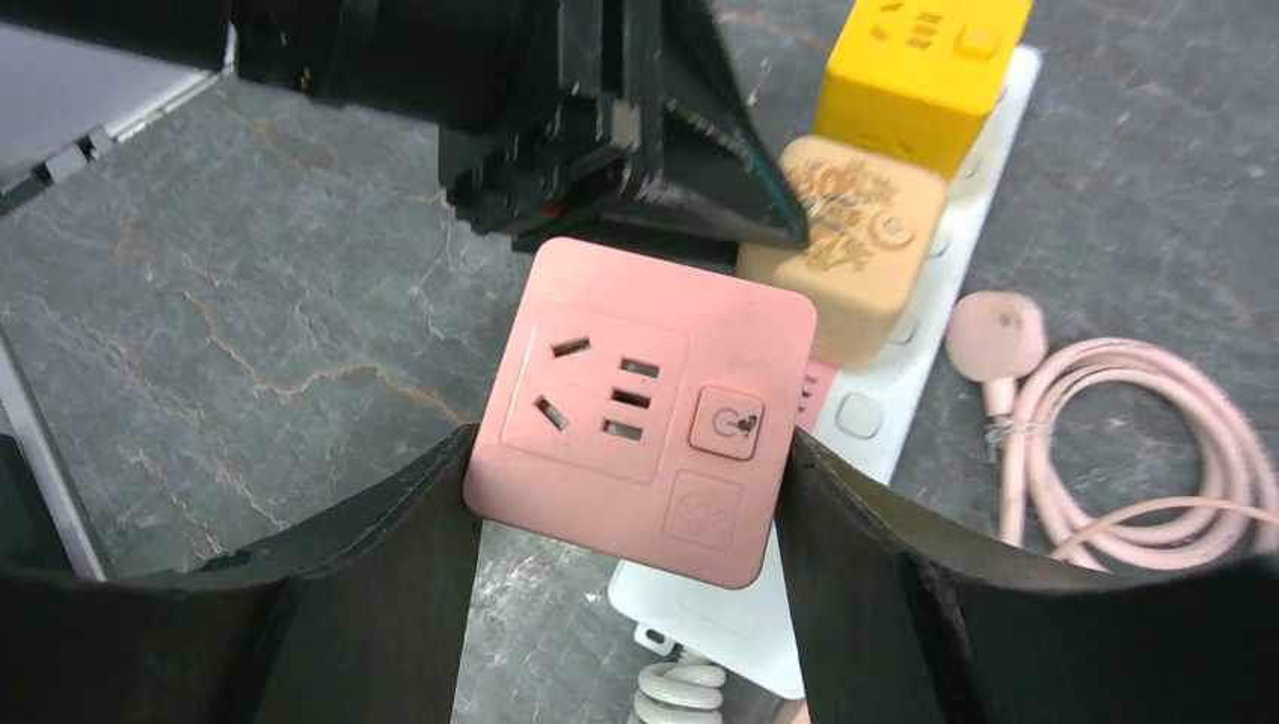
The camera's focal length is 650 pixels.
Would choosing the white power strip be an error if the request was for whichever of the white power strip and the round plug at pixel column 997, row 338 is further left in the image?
no

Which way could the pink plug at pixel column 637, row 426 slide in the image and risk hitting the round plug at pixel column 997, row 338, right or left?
right

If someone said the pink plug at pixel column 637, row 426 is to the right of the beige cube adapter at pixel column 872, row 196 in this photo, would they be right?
no

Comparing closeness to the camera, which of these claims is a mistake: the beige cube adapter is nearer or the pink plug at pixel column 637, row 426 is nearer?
the beige cube adapter is nearer

